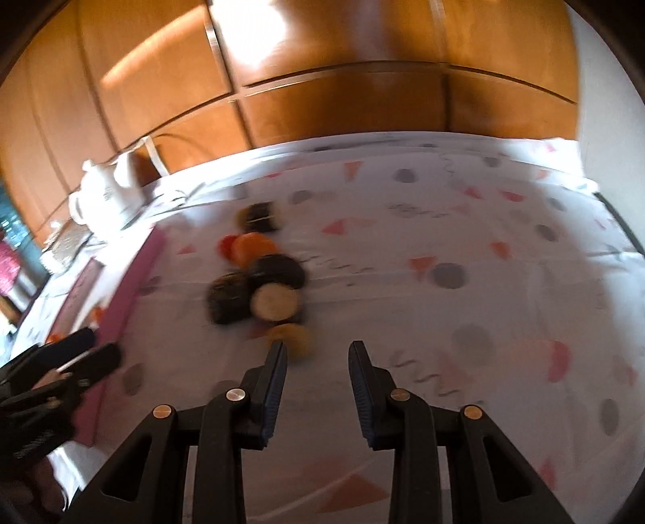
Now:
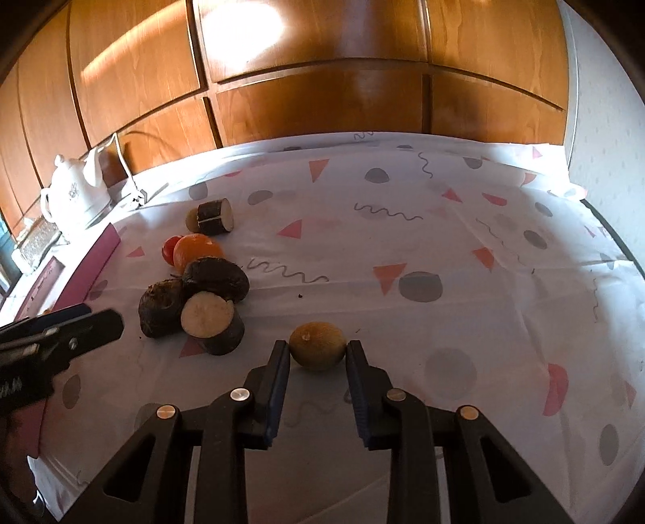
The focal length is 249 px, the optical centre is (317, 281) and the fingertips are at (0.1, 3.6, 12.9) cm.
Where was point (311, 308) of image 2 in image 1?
[360, 294]
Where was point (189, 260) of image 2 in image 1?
[254, 257]
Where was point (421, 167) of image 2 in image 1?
[445, 166]
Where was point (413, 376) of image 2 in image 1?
[442, 348]
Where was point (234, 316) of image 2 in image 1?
[298, 302]
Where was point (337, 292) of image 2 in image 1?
[380, 281]
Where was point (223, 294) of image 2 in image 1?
[288, 285]
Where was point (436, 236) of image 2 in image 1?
[460, 232]
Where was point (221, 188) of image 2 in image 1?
[262, 189]
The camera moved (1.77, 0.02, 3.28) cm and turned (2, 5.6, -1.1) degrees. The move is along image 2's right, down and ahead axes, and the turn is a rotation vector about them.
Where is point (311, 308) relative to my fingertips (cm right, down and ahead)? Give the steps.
Same point in image 1: (360, 294)
Lens distortion: small
With the camera's turn undone = (360, 294) rotated by (-2, -5.6, 1.1) degrees = (335, 303)
Disparity in x = 335 - 311 = 24 px
Pixels from centre = 335 - 317 = 18 px
Depth = (focal length * move right - pixels from centre * move ahead) / disparity = (249 * 1.77 - 18 * 3.28) / 24 = (440.73 - 59.04) / 24 = 381.69 / 24 = 15.9 cm
Right of the camera = (x - centre x) * depth / focal length = (311 - 317) * 15.9 / 249 = -0.4 cm
Down from the camera = (y - centre y) * depth / focal length = (308 - 281) * 15.9 / 249 = 1.7 cm
Offset = (right, down, depth) - fingertips = (-0.4, 1.7, 15.9) - (0.1, 3.6, 12.9) = (-0.5, -1.9, 3.0) cm
Would the fingertips close on that exact spot? no
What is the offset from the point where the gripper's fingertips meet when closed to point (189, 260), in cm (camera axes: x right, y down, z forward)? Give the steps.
Same point in image 1: (254, 257)
Lens distortion: too large to triangulate
Depth by eye: about 16.6 cm
Right of the camera: about -9.5 cm
Down from the camera: about -1.5 cm
Offset = (right, down, depth) - fingertips = (-9.5, -1.5, 16.6) - (0.1, 3.6, 12.9) = (-9.6, -5.1, 3.7) cm
Would the fingertips close on that exact spot? no
